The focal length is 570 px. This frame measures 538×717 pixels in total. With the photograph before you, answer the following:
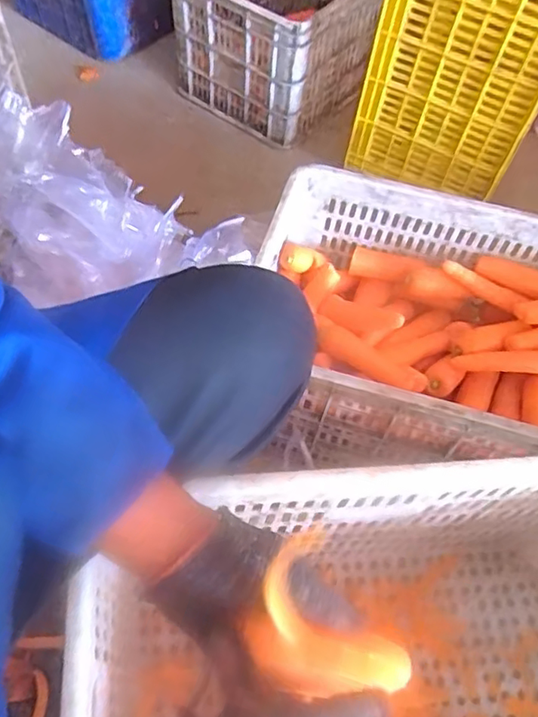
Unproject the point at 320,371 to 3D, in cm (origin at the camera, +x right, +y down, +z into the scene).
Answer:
(5.7, 1.8, 66.8)

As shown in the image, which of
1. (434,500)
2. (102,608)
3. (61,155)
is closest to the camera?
(102,608)

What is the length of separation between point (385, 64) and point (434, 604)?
0.905 m

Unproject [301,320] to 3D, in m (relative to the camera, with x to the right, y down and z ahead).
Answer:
(0.023, -0.027, 0.445)

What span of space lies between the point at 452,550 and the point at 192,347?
23.37 inches

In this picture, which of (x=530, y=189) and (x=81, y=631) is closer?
(x=81, y=631)

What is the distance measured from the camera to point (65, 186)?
29.14 inches

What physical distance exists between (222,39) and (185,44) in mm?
99

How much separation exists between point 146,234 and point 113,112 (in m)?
0.763

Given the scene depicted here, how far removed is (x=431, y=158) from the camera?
115.4cm

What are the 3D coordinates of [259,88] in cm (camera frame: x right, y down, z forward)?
(-2.3, -55.1, 122.7)

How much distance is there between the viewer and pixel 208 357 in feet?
1.375

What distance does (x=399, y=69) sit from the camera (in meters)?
1.069

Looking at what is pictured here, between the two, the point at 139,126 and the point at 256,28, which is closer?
the point at 256,28

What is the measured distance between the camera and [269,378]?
0.421 meters

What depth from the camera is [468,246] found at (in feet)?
2.938

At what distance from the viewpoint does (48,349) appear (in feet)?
1.159

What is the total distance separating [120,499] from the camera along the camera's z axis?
338 millimetres

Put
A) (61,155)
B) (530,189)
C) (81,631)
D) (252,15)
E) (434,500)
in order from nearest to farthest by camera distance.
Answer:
1. (81,631)
2. (434,500)
3. (61,155)
4. (252,15)
5. (530,189)

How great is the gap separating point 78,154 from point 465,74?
2.227ft

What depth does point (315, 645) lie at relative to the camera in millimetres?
343

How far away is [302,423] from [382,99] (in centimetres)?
66.8

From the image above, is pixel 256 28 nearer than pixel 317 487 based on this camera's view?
No
